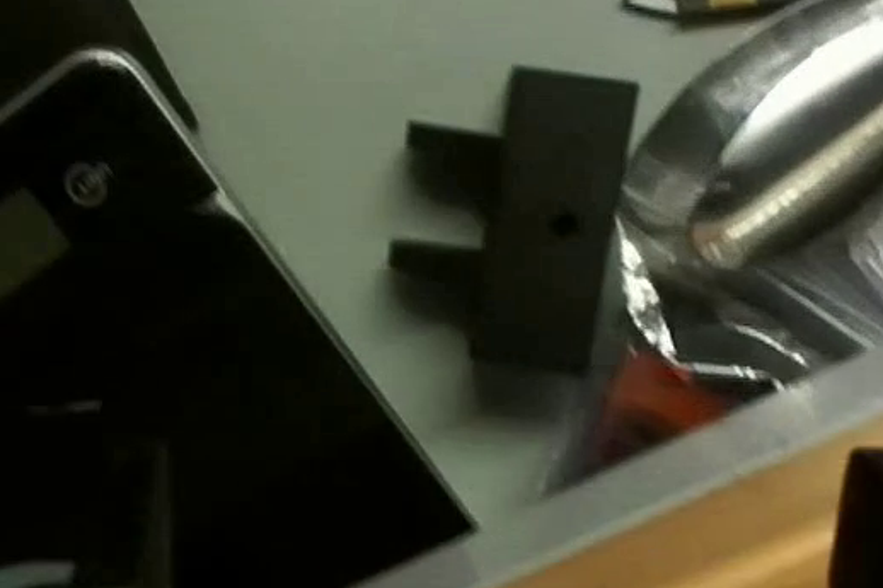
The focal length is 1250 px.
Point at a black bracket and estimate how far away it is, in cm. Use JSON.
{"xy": [534, 176], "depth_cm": 32.8}
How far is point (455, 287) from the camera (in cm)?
36.4
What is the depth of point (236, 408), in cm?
34.9
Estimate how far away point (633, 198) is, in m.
0.33
